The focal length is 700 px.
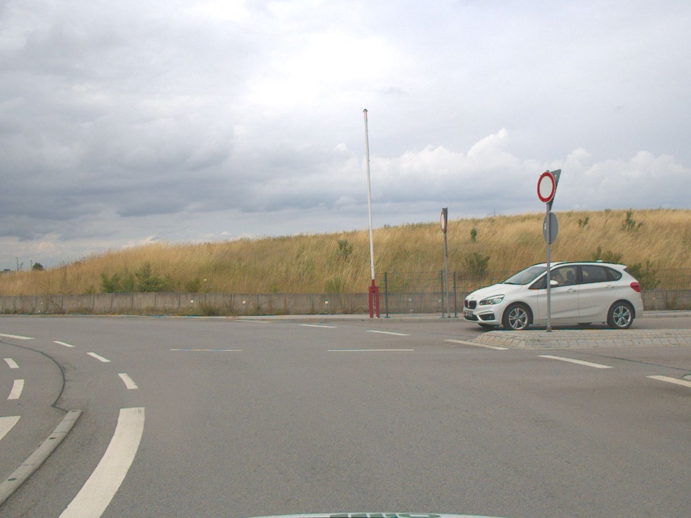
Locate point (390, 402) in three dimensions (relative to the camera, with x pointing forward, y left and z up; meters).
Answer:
(7.73, -0.50, -1.52)

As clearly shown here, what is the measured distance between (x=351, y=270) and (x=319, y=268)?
4.58 ft

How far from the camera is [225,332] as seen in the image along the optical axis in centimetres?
1768

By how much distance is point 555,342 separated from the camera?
12971 millimetres

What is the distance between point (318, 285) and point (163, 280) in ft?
21.0

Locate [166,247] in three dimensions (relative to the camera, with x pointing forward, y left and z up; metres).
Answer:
(41.22, 10.55, 0.62)

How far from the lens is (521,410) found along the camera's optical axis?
7.30 meters

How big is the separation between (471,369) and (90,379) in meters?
5.49

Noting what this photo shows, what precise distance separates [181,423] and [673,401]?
209 inches

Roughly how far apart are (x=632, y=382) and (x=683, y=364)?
229 centimetres

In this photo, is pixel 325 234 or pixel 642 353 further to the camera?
pixel 325 234

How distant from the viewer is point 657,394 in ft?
26.4

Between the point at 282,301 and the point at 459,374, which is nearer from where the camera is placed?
the point at 459,374

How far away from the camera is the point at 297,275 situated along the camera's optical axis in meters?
29.8

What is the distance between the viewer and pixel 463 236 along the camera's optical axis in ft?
127

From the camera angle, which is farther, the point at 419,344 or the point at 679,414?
the point at 419,344

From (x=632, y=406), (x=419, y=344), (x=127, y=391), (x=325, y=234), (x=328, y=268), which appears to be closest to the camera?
(x=632, y=406)

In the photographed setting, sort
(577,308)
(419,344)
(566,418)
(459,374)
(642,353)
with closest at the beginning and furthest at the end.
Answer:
1. (566,418)
2. (459,374)
3. (642,353)
4. (419,344)
5. (577,308)

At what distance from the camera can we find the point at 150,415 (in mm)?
7182

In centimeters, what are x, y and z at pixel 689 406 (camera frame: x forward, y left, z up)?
(734, -362, -148)

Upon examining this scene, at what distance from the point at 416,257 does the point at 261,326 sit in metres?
15.3

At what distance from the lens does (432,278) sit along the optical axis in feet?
97.5

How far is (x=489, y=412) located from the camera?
7.28 metres
